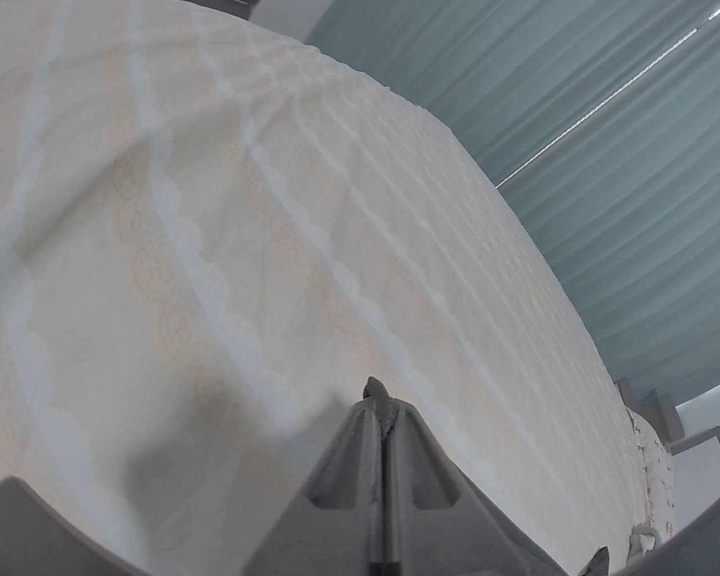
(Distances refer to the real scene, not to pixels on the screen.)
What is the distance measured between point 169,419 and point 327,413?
6.4 cm

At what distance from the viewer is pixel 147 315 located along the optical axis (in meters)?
0.087

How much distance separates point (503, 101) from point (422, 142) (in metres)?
0.943

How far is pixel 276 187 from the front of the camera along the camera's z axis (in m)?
0.162

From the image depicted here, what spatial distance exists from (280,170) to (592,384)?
79.6 centimetres

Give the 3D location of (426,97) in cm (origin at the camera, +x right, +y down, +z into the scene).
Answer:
(34.4, -102.2, 119.5)

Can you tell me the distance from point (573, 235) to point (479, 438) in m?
1.315

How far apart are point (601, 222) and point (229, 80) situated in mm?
1447

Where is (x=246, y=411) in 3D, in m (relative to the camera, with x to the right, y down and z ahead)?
(-0.044, 0.048, 0.095)

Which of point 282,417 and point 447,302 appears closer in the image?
point 282,417

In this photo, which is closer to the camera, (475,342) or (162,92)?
(162,92)

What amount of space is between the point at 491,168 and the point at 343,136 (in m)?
1.189

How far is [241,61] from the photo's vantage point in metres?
0.204

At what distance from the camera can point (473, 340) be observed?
0.747ft

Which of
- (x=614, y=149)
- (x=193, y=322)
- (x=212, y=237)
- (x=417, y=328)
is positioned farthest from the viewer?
(x=614, y=149)

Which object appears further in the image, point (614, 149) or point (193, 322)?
point (614, 149)

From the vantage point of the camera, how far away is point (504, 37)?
848 mm

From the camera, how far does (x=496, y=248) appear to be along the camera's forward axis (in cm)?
44.0

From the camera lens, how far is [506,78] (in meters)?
0.931

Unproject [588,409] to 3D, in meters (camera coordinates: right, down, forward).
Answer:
(0.445, 0.253, 0.395)

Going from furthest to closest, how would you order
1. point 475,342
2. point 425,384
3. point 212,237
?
point 475,342 > point 425,384 > point 212,237

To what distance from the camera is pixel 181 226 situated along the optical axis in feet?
0.361

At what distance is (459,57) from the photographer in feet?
3.323
